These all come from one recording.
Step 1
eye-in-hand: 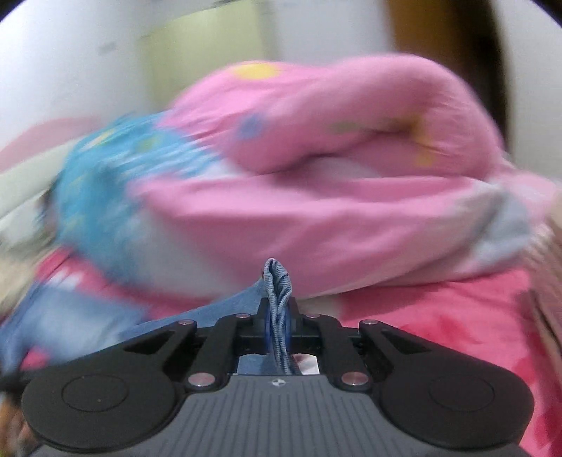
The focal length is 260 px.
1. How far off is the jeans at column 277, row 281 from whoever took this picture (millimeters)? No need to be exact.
It's 145 mm away.
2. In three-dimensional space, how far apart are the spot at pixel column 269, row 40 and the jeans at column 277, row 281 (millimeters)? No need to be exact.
That's roughly 2108 mm.
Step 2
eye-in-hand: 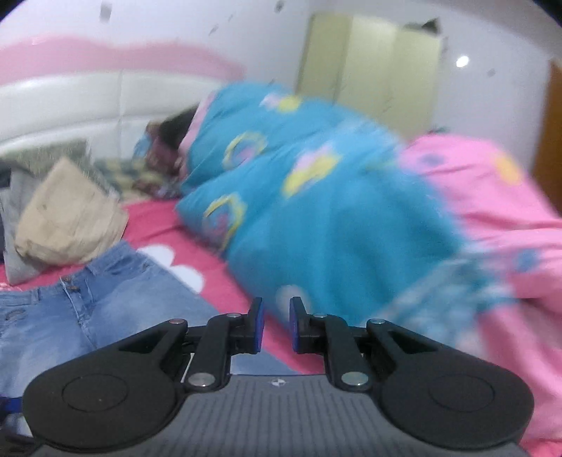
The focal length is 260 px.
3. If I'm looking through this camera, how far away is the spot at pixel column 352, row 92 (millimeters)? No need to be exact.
About 1633 mm from the camera.
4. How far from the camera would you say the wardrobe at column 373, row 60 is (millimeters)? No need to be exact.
That's 1464 mm.
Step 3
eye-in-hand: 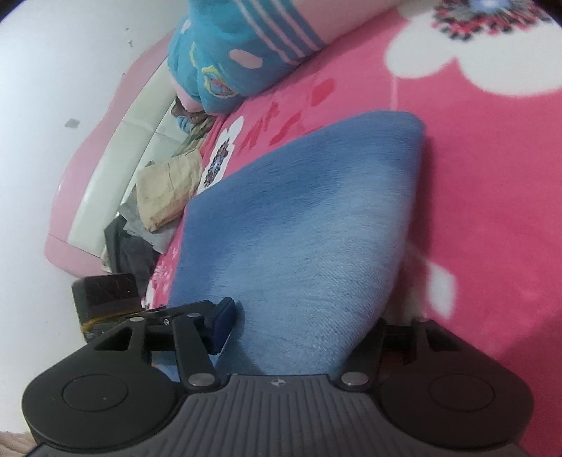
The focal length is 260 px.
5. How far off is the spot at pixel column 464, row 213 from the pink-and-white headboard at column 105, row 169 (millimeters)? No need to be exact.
Just about 1286 mm.
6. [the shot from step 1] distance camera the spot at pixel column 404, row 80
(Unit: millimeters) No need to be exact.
Close to 250 mm.
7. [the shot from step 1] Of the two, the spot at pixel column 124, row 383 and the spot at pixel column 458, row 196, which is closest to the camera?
That's the spot at pixel column 124, row 383.
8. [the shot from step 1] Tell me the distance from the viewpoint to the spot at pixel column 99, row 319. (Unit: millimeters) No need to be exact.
I'd say 382 mm.
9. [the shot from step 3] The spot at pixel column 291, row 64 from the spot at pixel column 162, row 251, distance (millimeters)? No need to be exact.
I get 584 mm.
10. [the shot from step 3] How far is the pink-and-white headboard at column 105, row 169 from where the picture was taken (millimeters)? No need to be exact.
981 mm or so.
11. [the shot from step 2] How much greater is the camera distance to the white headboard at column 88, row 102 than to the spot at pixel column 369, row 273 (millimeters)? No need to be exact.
Estimated 369 mm.
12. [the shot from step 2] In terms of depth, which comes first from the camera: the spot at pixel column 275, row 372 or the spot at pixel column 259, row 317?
The spot at pixel column 259, row 317 is nearer the lens.
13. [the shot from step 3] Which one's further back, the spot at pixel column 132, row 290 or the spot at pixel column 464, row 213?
The spot at pixel column 132, row 290 lies farther out.
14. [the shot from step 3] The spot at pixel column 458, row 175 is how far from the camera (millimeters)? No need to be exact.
It's roughly 104 mm from the lens.
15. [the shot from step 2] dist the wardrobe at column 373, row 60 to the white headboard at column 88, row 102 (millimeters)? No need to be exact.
1760 mm
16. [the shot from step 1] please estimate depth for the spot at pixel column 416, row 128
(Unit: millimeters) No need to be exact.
Close to 293 mm.
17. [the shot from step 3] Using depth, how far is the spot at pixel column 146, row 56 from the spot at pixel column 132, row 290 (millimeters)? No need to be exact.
They're about 1465 mm apart.
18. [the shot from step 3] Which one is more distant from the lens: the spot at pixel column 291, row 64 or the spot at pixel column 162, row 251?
The spot at pixel column 162, row 251, it's more distant.
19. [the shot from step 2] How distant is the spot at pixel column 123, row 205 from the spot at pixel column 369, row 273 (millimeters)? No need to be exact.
That's roughly 681 mm.
